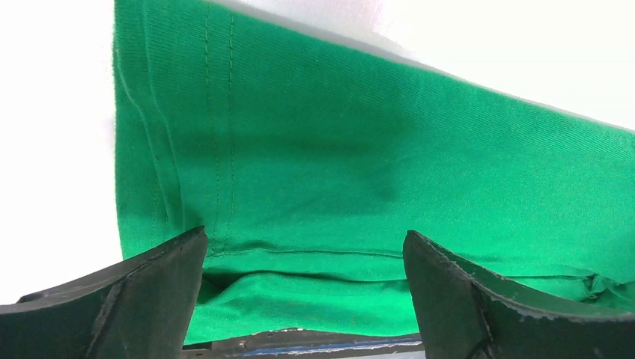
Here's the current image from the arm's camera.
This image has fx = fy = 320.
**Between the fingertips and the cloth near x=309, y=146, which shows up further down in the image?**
the fingertips

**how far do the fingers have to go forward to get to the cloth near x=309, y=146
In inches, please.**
0.3 in

